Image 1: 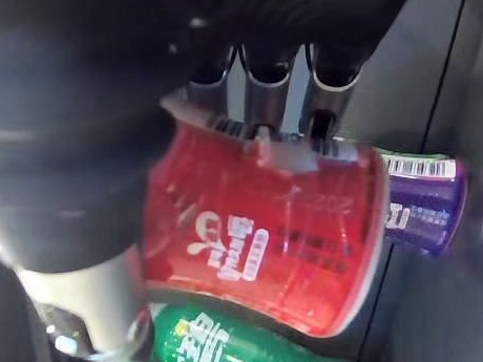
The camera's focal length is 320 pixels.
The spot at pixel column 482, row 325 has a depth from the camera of 5 in.
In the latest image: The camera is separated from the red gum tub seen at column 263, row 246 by 4 in.
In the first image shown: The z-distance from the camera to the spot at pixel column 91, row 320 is 3 in.
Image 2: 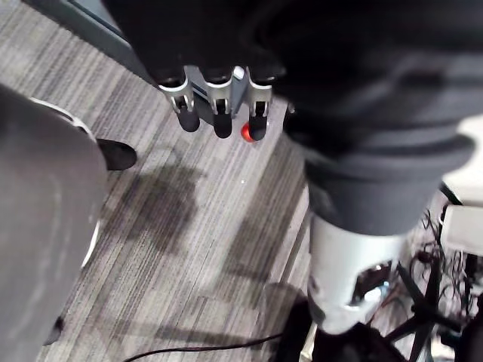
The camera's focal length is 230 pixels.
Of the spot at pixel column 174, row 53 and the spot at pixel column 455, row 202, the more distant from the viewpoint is the spot at pixel column 455, row 202.
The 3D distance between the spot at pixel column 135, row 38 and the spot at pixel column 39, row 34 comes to 23 in.
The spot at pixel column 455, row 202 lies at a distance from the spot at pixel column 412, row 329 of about 26 in.
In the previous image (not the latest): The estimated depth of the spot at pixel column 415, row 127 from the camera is 10 in.
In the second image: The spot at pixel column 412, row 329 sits 33 in from the camera.
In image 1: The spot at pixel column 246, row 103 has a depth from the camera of 5 in.
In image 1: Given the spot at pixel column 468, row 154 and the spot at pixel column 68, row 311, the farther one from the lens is the spot at pixel column 468, row 154.
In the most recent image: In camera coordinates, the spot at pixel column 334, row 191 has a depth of 3 in.
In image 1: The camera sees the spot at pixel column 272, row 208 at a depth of 4 in.
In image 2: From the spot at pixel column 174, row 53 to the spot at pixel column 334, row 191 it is 3 in.
